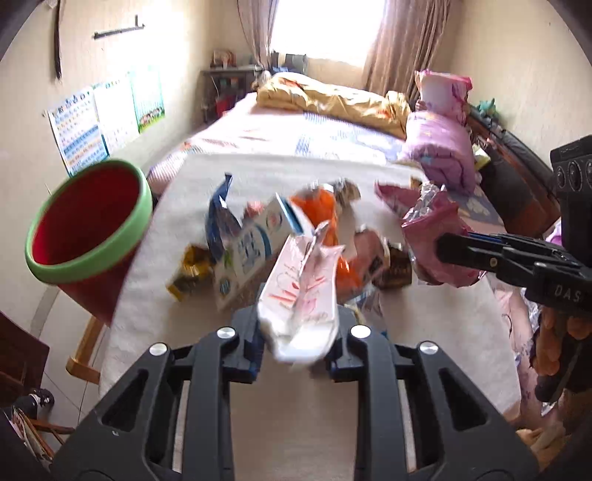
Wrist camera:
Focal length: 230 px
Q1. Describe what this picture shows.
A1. Two black grippers are picking up crumpled wrappers from a pale surface in a bedroom, with a bin on the left and a bed by a bright window behind.

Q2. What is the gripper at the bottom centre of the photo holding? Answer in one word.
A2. Wrapper

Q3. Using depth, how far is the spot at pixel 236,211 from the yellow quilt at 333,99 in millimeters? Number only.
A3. 1683

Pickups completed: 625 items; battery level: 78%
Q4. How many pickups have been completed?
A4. 625 items have been picked up.

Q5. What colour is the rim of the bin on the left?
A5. The rim of the bin is green.

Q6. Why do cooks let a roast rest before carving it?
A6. Resting helps the meat keep more of its juices when it is cut.

